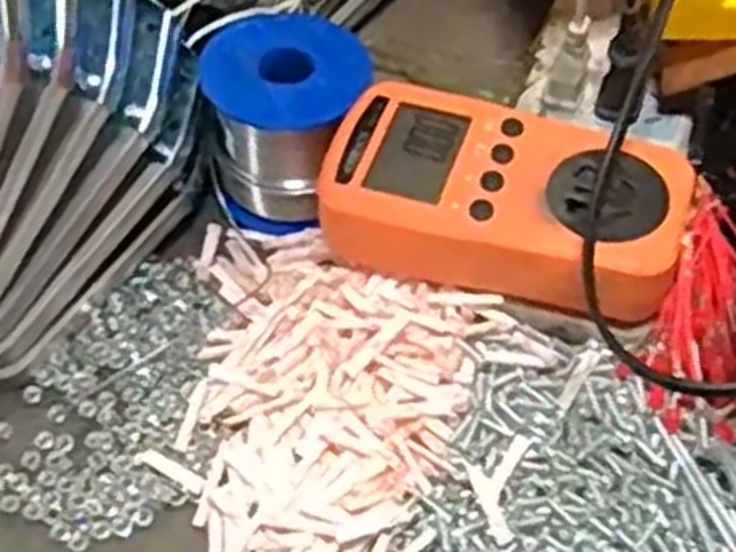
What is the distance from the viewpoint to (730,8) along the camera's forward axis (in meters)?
0.387

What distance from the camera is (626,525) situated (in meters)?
0.341

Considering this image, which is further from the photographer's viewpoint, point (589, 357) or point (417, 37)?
point (417, 37)

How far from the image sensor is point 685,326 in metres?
0.366

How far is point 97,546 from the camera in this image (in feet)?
1.192

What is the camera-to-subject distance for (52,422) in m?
0.391

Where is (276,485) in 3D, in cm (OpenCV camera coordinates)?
(-3.2, 7.3, 36.5)

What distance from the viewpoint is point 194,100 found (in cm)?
41.0

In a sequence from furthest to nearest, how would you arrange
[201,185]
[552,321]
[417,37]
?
[417,37] → [201,185] → [552,321]

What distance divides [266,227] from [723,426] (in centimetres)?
19.9

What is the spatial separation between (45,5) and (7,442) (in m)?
0.159

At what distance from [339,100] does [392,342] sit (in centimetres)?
9.6

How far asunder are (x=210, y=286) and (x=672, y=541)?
0.200 m

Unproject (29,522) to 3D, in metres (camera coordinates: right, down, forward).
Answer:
(-0.117, 0.086, 0.369)

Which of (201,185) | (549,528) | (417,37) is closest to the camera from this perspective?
(549,528)

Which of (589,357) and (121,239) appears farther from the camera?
(121,239)

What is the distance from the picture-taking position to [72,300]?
15.78 inches

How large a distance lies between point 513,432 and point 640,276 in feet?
0.228

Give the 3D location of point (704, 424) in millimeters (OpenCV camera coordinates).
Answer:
(116, 51, 352)

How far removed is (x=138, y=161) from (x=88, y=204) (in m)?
0.026

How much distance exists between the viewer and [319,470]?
1.192 feet

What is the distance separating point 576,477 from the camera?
0.352 metres

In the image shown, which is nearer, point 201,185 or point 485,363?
point 485,363
